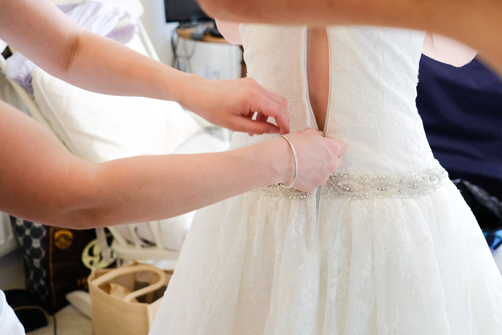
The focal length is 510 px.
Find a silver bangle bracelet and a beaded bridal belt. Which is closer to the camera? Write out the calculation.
Silver bangle bracelet: at (295, 162), depth ~ 62.8 cm
Beaded bridal belt: at (370, 186), depth ~ 70.5 cm
Depths: 62.8 < 70.5
Closer to the camera: silver bangle bracelet
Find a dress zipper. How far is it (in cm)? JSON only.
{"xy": [328, 113], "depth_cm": 71.4}
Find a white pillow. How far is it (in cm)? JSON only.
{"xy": [110, 120], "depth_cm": 147.0}
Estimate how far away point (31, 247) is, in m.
1.49
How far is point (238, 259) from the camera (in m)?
0.74
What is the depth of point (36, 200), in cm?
52.5
